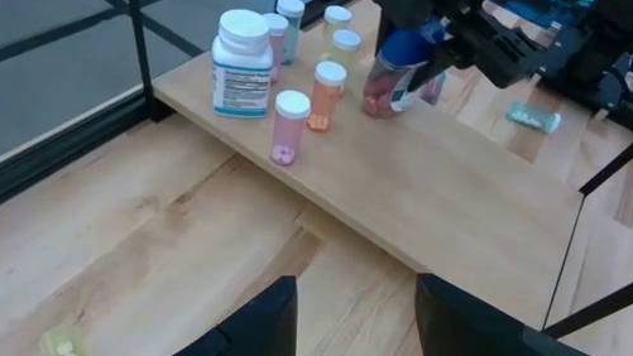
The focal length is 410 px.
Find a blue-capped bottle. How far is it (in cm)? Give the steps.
Pixel: (408, 47)
Endpoints: (378, 53), (414, 73)
Apparent size = sqrt((414 - 378)^2 + (73 - 53)^2) = 41 px
Physical size ≈ 3.7 cm
Distance = focal length * physical size / apparent size = 410 * 3.7 / 41 = 37.0 cm
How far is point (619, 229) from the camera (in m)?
0.469
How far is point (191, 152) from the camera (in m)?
0.401
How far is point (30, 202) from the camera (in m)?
0.334
